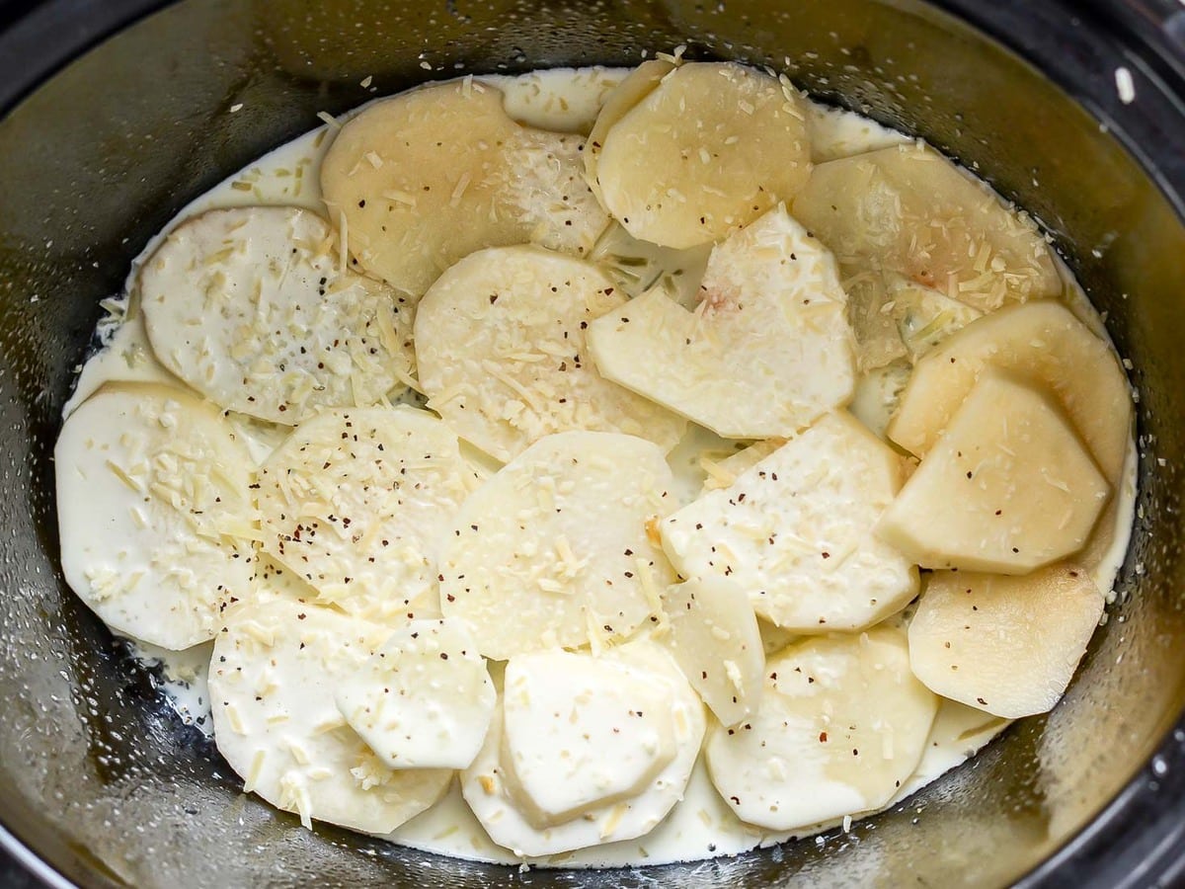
Input: what depth is the raw potato slice at (454, 184) at
Use cm. Roughly is fine. Number only.
Output: 43
Input: How far off is the spot at (435, 111) from whoever took this picture? Use cm. Roughly is fine. Number only.
Output: 43
Input: i need the depth for the food in slow cooker
Use cm. Roughly is fine. Number only.
Output: 42
Input: What's the range from the camera to the spot at (130, 214)? Use cm. Roughly is fine. Number only.
Output: 44
Input: Camera distance of the spot at (486, 573)? Use cm. Roughly is fine. Number only.
Output: 42
Input: the depth at the spot at (38, 214)? Use cm. Roughly is fine. Number only.
Output: 41
